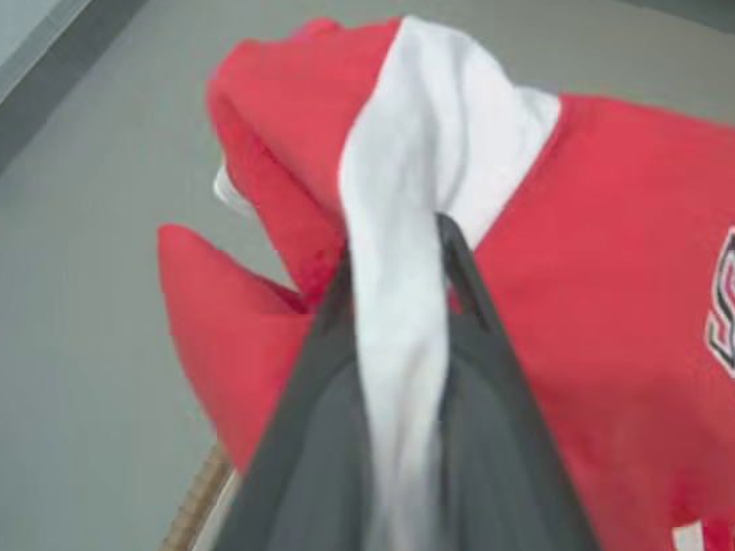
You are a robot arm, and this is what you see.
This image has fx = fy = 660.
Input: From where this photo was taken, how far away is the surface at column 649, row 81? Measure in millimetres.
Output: The range from the camera to the surface at column 649, row 81 is 462mm.
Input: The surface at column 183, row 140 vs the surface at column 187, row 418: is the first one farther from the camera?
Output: yes
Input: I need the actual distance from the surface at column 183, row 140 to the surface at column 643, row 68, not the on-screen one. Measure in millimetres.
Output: The segment joining the surface at column 183, row 140 and the surface at column 643, row 68 has a length of 372mm.
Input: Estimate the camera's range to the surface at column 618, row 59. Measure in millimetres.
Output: In camera coordinates, the surface at column 618, row 59 has a depth of 472mm.
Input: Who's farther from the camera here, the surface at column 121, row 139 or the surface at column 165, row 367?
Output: Measured from the camera, the farther of the surface at column 121, row 139 and the surface at column 165, row 367 is the surface at column 121, row 139.
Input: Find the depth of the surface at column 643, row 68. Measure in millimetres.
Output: The range from the camera to the surface at column 643, row 68 is 466mm.
